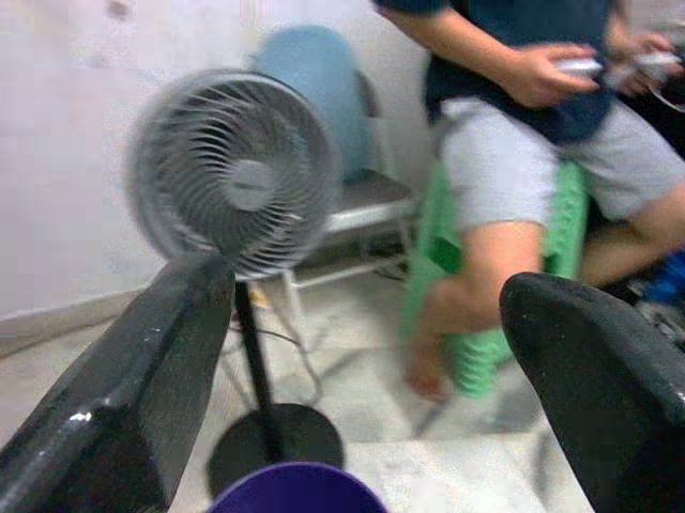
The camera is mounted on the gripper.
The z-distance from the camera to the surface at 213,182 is 50.1 cm.
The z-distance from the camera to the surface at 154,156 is 46.7 cm.
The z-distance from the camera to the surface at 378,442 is 96.1 cm.
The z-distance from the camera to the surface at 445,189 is 91.2 cm.
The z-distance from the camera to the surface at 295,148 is 52.7 cm.
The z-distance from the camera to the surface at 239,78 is 48.3 cm.
